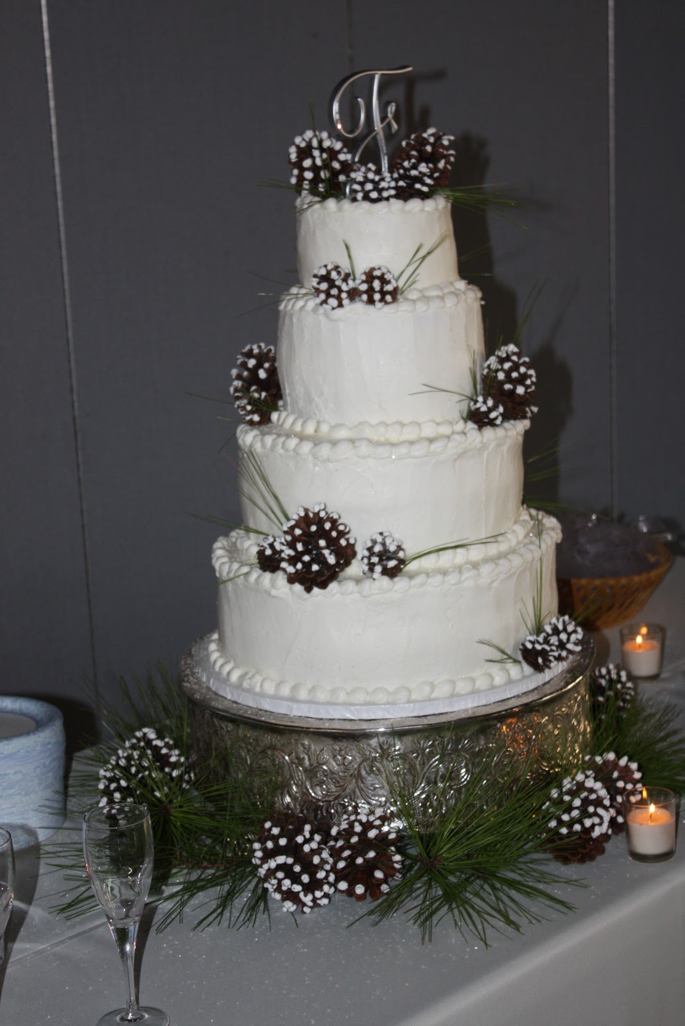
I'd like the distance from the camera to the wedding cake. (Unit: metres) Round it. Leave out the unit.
1.6
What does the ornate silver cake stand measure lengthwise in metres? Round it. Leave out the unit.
0.4
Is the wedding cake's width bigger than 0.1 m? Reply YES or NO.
YES.
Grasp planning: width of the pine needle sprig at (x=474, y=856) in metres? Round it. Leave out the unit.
0.2
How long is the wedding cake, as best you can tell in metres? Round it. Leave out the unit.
0.5
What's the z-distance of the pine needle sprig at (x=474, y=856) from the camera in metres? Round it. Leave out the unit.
1.6
